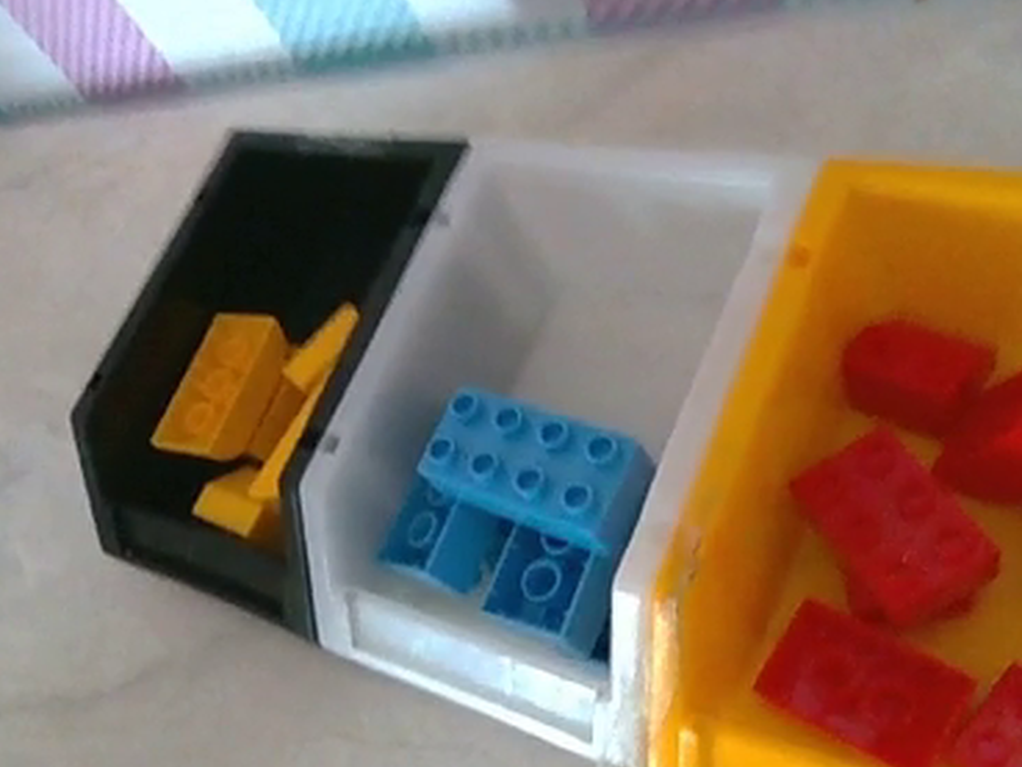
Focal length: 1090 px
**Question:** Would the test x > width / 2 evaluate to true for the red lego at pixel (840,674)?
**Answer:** yes

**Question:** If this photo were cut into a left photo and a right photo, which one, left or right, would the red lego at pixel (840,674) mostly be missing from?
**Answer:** left

